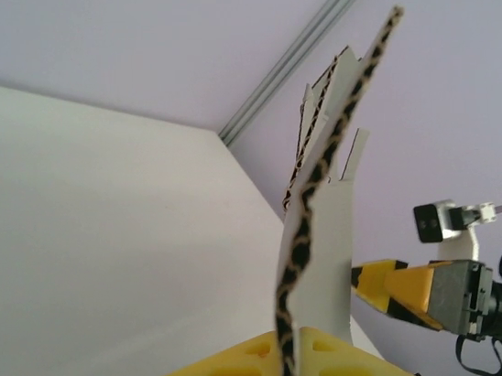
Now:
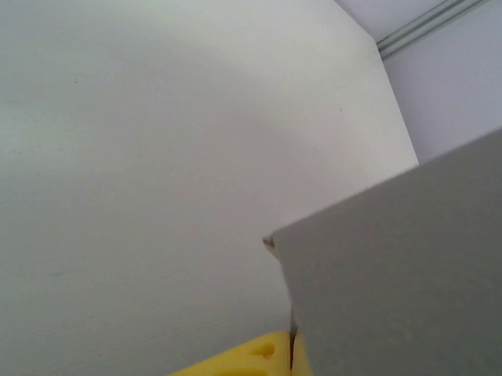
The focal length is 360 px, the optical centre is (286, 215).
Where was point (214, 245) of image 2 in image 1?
[15, 353]
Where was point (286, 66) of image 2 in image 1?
[96, 198]
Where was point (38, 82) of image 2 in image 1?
out of view
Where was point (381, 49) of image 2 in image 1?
[224, 138]
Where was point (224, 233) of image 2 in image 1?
[25, 342]
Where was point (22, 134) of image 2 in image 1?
out of view
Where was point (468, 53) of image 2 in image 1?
[285, 122]
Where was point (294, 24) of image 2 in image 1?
[107, 161]
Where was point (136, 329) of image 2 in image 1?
out of view
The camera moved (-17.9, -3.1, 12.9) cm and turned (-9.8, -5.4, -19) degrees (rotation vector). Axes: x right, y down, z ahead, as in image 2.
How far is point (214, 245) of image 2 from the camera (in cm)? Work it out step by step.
In image 1: (15, 353)
Lens distortion: small
Without the rotation = (15, 353) rotated by (9.8, 5.4, 19) degrees = (54, 201)
Parallax in x = 54 - 214 = -160 px
Pixels from centre = 54 - 286 = -232 px
Depth = (focal length · move right - pixels from centre · move ahead) / parallax = (360 · (-17.9) - (-232) · 12.9) / (-160) = (-6444 - (-2992.8)) / (-160) = -3451.2 / (-160) = 21.6 cm
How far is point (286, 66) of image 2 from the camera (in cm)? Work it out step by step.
In image 1: (96, 198)
Lens distortion: small
Without the rotation = (96, 198) rotated by (9.8, 5.4, 19) degrees = (157, 83)
Parallax in x = 157 - 286 = -129 px
Pixels from centre = 157 - 286 = -129 px
Depth = (focal length · move right - pixels from centre · move ahead) / parallax = (360 · (-17.9) - (-129) · 12.9) / (-129) = (-6444 - (-1664.1)) / (-129) = -4779.9 / (-129) = 37.1 cm
